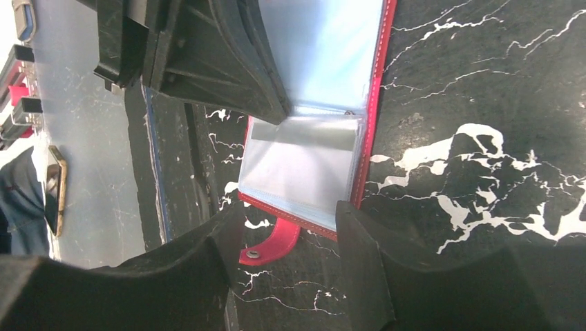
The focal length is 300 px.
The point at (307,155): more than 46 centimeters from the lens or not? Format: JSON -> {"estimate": false}
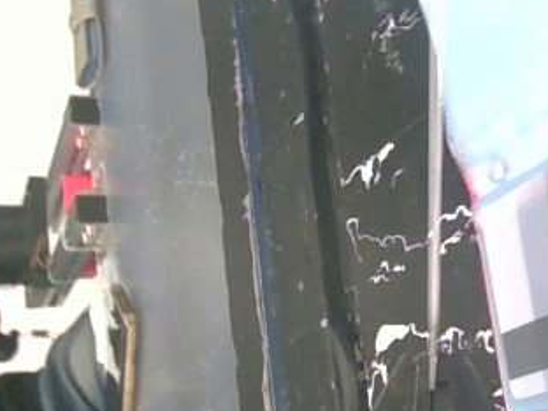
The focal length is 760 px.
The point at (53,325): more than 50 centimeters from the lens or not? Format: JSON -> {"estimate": true}
